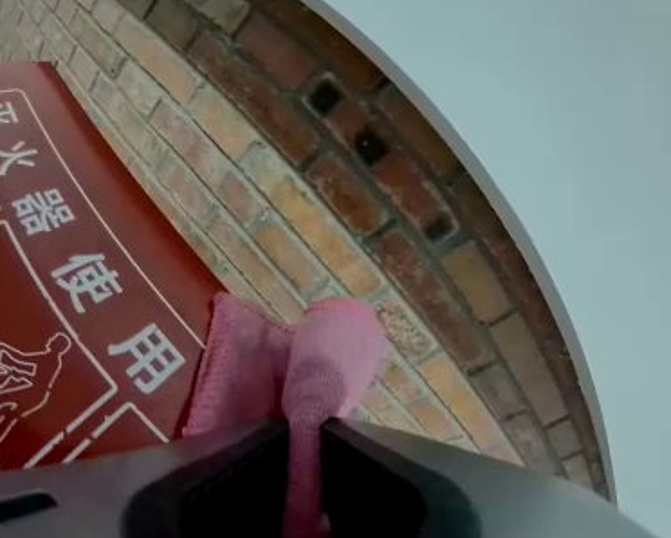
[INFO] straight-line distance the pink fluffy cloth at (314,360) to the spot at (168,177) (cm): 41.6
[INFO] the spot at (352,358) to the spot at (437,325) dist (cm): 28.3
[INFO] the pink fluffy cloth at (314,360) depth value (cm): 10.4
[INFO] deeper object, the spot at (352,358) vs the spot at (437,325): spot at (437,325)
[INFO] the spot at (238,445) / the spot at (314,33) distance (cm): 37.8
